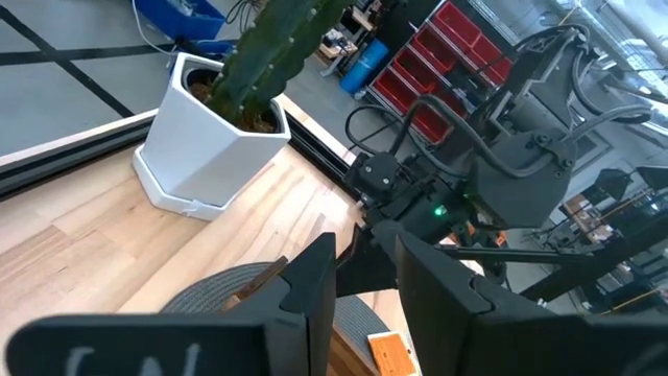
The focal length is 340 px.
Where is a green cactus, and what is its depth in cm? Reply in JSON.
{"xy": [282, 40], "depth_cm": 30.2}
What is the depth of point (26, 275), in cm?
25.8
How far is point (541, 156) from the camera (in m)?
0.24
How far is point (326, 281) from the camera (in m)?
0.08
